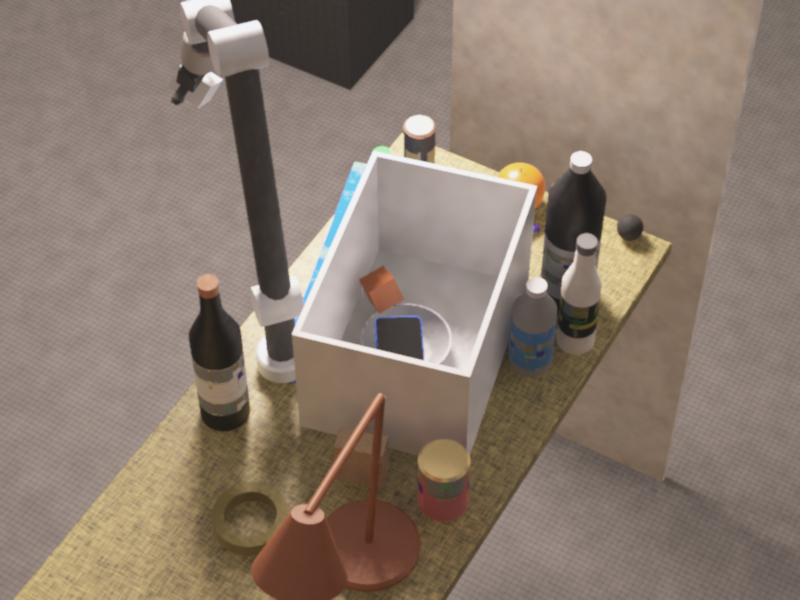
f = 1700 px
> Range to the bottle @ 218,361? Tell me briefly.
Close to 2.4 metres.
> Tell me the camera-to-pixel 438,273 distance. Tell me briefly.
It's roughly 2.8 metres from the lens.
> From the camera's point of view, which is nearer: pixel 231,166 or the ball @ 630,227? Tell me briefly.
That's the ball @ 630,227.
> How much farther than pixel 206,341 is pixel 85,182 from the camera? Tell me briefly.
Approximately 1.8 metres.
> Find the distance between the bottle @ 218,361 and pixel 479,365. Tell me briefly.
They're about 0.4 metres apart.
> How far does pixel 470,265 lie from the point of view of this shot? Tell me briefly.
Estimated at 2.8 metres.
